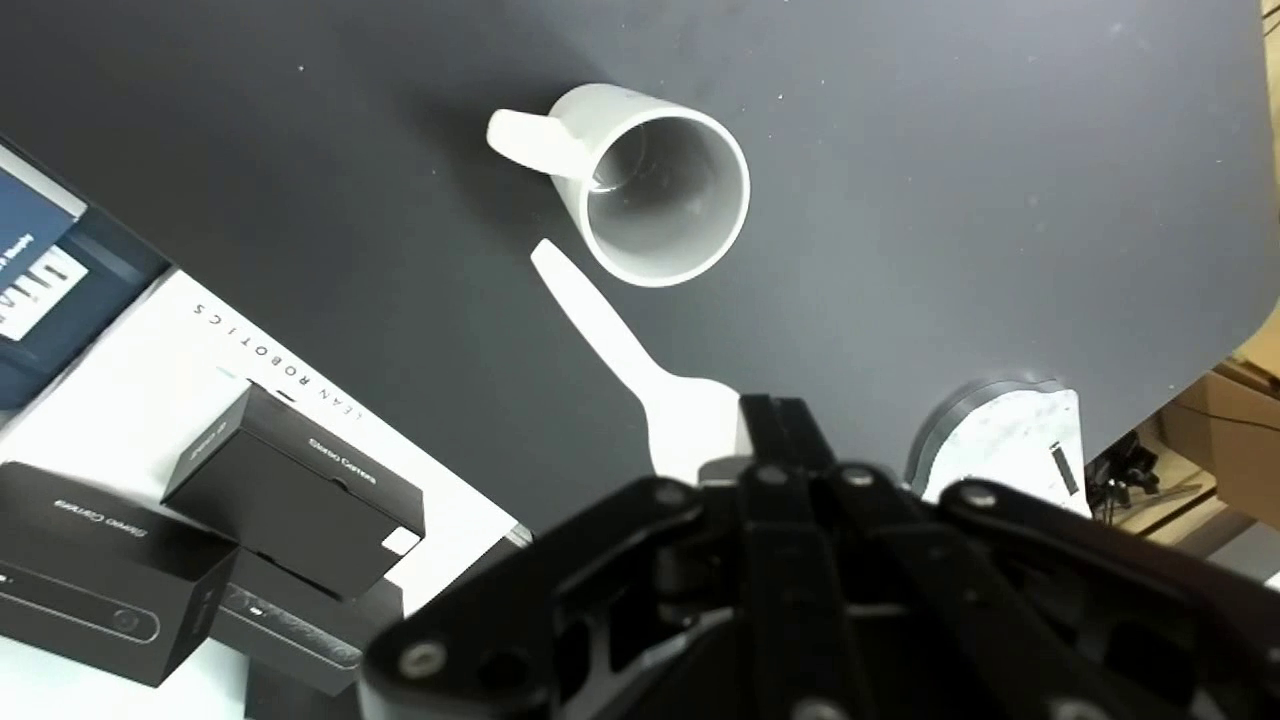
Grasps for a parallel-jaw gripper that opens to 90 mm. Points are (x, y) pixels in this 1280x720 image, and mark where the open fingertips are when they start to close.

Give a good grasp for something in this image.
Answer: [[544, 199], [649, 90]]

